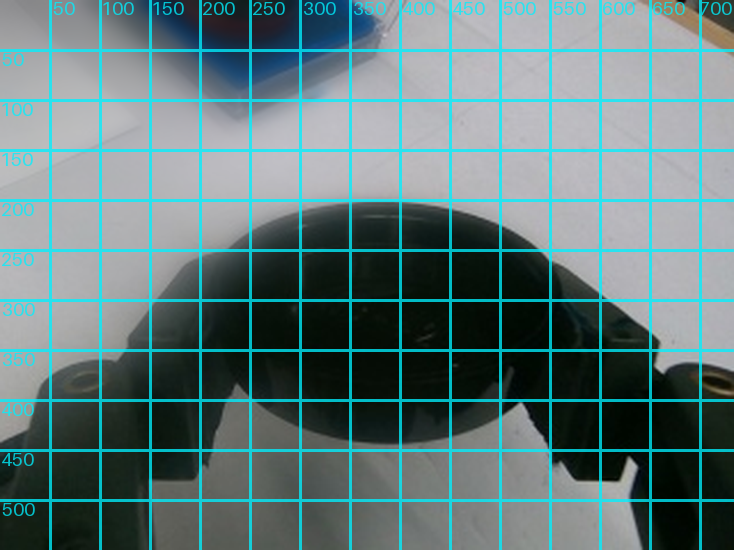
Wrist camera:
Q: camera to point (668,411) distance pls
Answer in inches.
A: 3
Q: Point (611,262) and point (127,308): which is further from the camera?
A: point (611,262)
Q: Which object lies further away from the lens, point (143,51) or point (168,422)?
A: point (143,51)
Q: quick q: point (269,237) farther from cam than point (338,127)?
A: nope
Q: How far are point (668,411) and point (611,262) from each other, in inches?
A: 6
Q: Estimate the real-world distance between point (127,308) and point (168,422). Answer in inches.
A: 3
